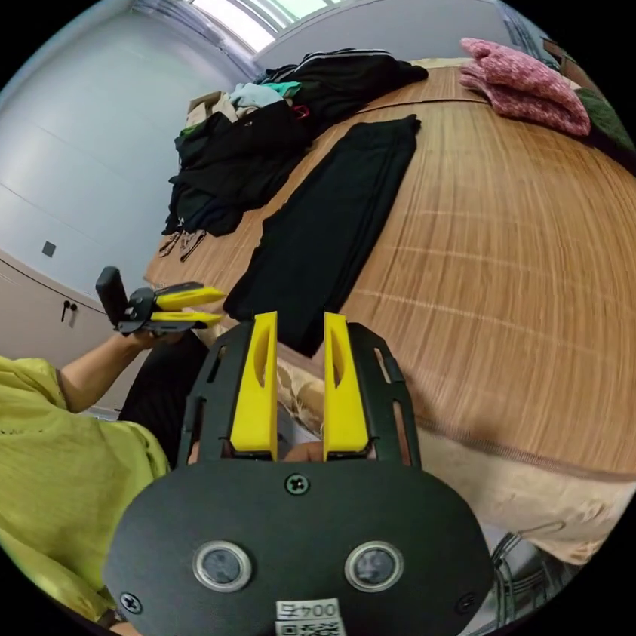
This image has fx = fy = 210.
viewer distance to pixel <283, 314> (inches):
15
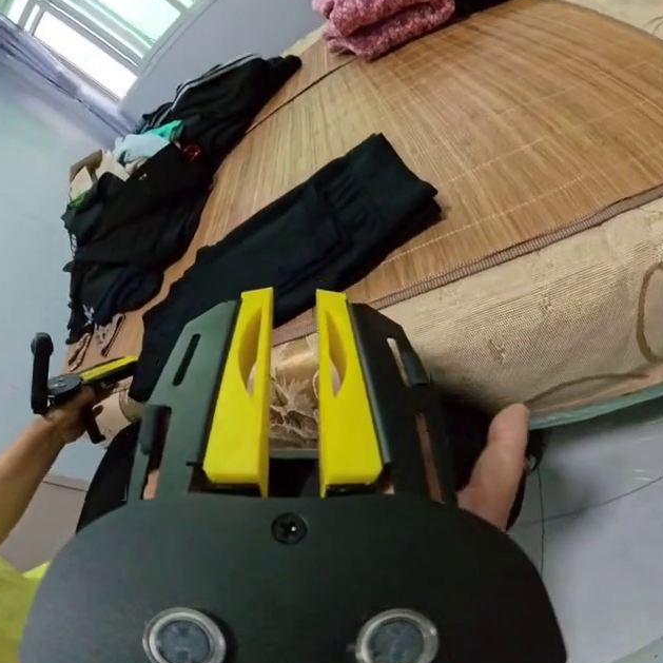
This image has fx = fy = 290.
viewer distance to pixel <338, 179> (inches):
18
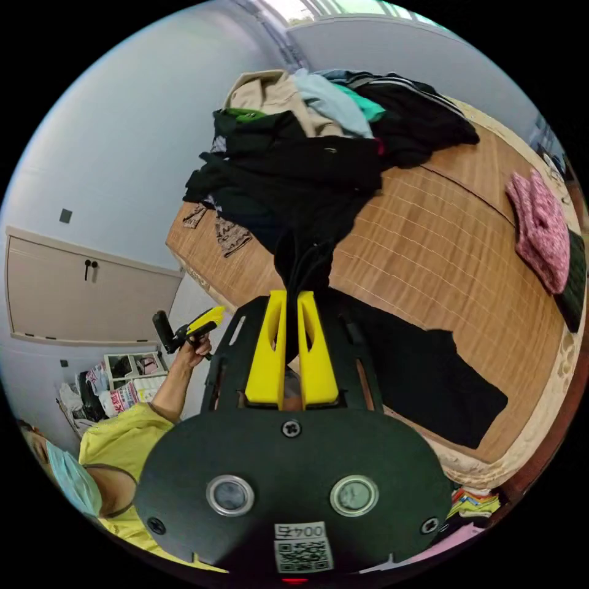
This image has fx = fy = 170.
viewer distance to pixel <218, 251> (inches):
23
